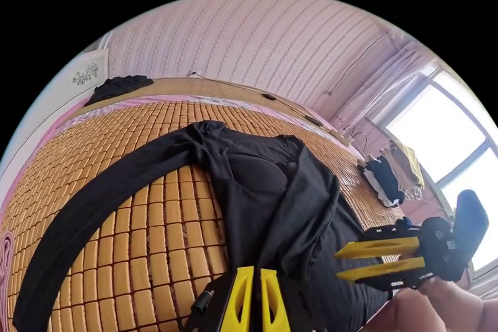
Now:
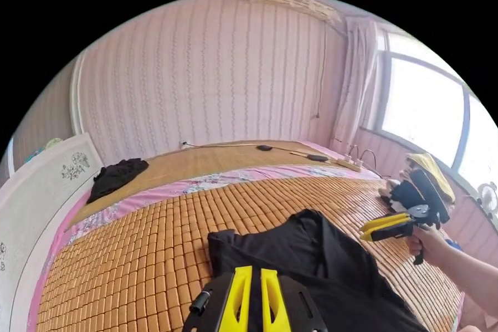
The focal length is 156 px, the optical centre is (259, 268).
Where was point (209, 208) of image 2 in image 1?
[207, 112]
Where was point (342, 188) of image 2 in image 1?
[325, 144]
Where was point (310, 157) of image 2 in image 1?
[307, 117]
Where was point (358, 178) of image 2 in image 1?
[343, 148]
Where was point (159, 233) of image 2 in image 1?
[158, 117]
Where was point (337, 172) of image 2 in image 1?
[327, 136]
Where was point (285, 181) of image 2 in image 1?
[278, 119]
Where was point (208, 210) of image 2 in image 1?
[205, 113]
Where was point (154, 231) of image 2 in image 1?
[155, 115]
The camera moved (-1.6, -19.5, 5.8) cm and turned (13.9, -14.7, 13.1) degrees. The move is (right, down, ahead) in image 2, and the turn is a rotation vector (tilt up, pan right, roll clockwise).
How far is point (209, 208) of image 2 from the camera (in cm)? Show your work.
Same point in image 1: (207, 112)
Lens distortion: too large to triangulate
Depth ≈ 44.4 cm
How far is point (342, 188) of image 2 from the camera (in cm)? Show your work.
Same point in image 1: (325, 144)
Lens distortion: too large to triangulate
Depth ≈ 61.2 cm
